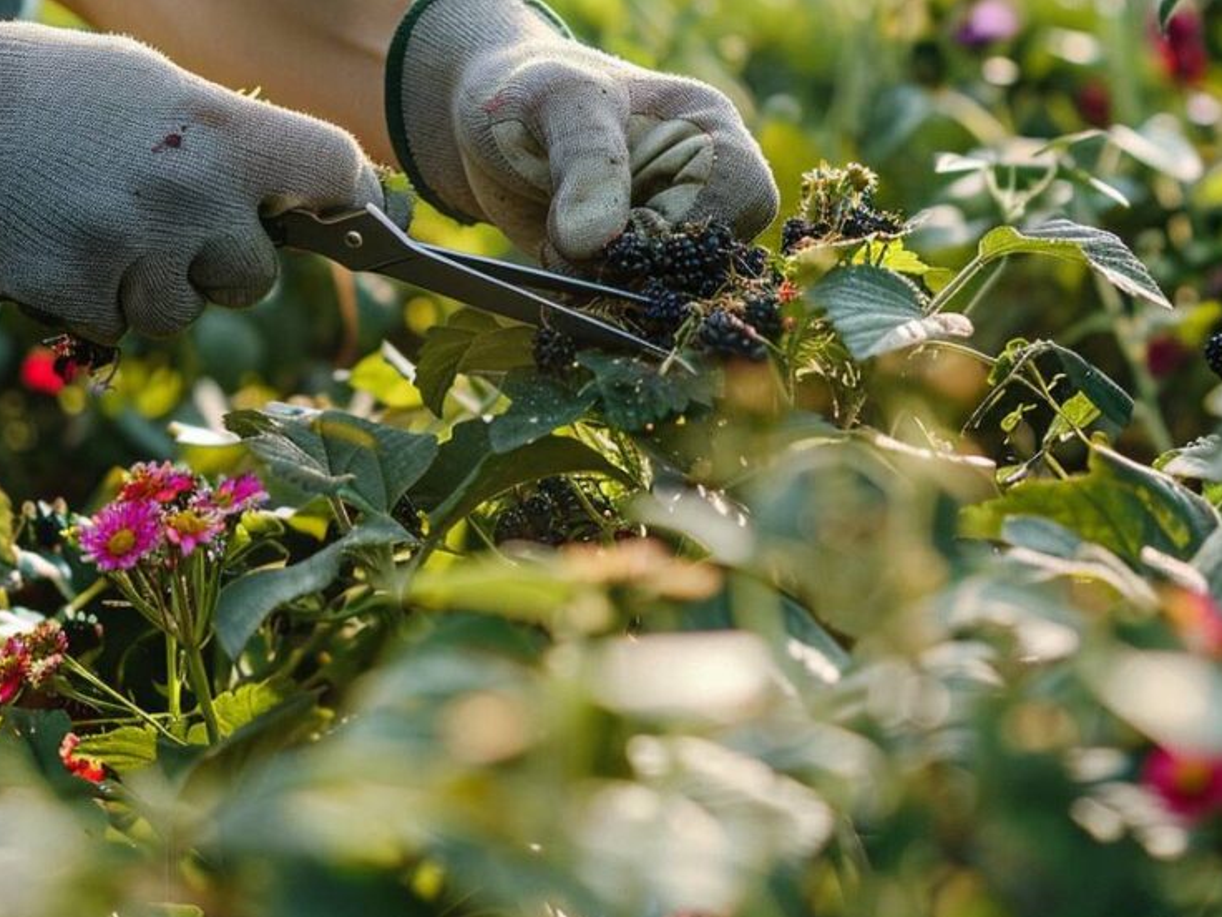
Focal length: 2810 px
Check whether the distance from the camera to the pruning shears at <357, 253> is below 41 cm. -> no
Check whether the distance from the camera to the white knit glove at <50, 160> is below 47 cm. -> no
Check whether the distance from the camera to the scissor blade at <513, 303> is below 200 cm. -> yes
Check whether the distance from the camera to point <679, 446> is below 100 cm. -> yes
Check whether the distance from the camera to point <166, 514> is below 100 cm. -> yes
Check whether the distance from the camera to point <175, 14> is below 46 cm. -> no
